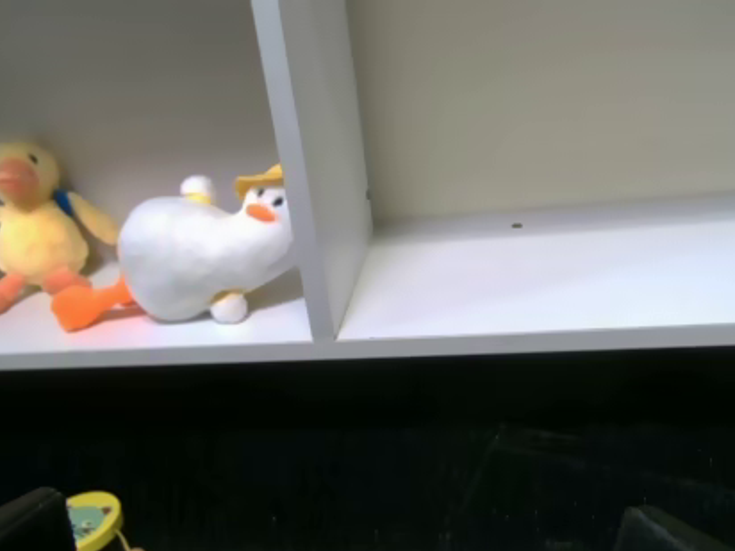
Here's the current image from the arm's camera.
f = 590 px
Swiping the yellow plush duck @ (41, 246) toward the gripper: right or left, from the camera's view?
Right
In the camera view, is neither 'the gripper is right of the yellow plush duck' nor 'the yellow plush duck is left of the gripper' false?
Yes
